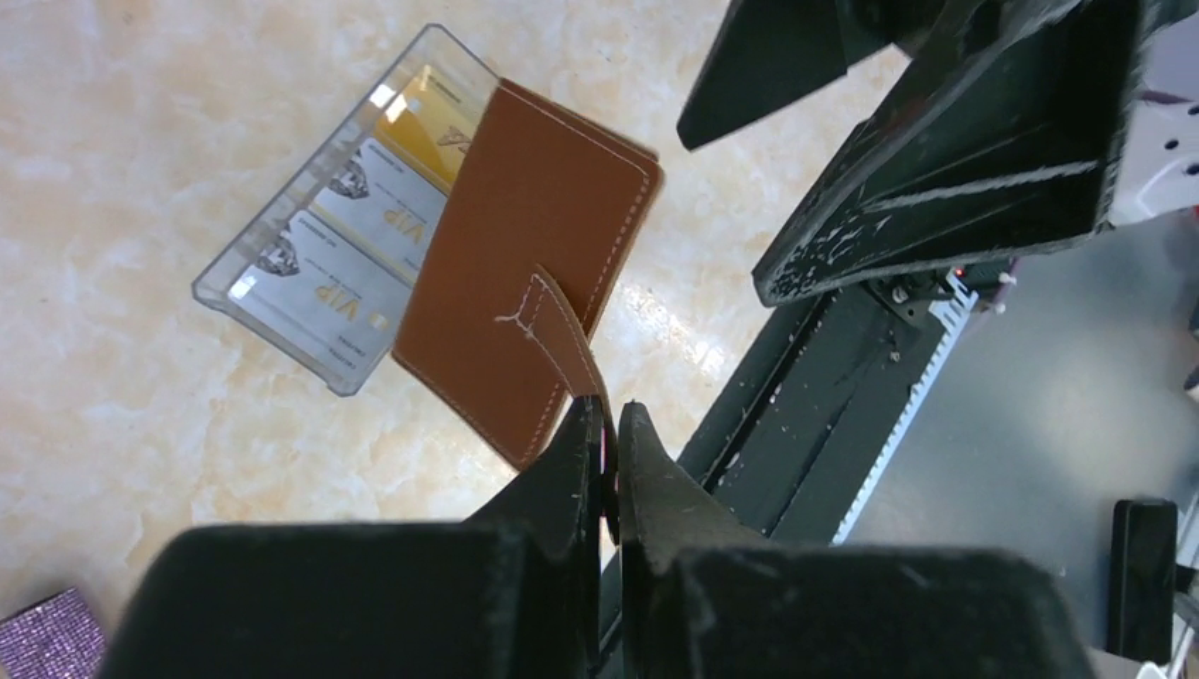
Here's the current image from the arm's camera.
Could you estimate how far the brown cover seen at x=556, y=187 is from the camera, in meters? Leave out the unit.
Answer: 0.175
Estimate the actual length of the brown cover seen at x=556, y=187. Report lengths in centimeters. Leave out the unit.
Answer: 10.1
